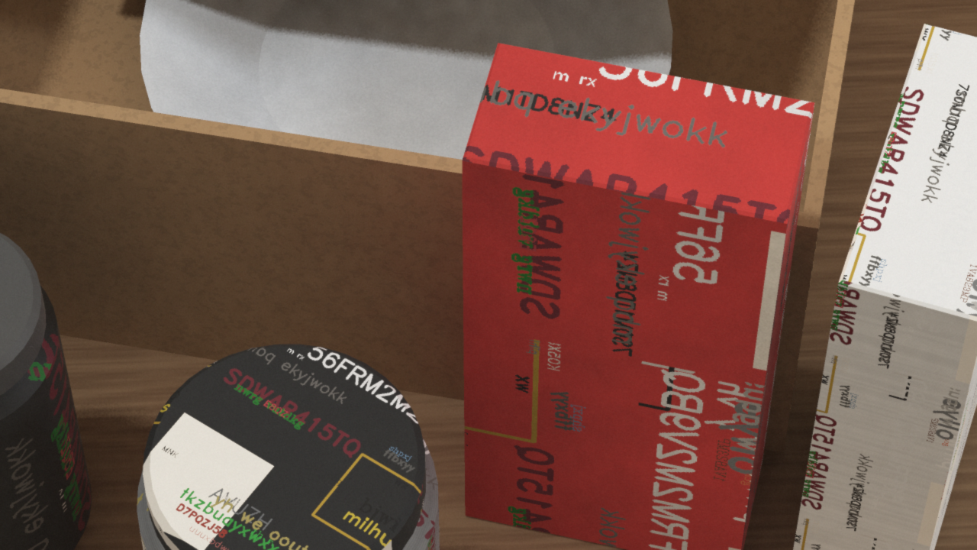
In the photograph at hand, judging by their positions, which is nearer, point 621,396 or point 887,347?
point 887,347

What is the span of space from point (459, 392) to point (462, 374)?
0.011 m

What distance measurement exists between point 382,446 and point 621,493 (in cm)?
12.2

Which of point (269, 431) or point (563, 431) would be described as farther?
point (563, 431)

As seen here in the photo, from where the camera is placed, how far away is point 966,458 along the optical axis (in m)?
0.952

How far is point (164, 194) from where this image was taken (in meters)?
0.902

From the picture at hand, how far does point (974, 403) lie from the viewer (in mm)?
921

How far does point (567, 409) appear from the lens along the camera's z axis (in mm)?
876

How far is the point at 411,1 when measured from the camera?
3.436ft

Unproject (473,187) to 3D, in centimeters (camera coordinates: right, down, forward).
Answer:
(-0.4, -2.3, 79.8)

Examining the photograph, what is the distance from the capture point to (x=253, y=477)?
2.627 feet

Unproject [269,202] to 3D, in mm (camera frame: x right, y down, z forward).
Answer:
(-64, -21, 895)

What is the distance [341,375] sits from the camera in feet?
2.686

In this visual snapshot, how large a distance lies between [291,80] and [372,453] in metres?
0.252

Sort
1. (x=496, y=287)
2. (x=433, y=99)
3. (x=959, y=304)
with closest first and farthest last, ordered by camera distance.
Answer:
(x=959, y=304) → (x=496, y=287) → (x=433, y=99)

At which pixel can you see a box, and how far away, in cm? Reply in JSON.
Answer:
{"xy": [623, 298], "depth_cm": 82.3}

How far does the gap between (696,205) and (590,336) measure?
74mm

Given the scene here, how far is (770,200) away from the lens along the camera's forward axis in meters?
0.782
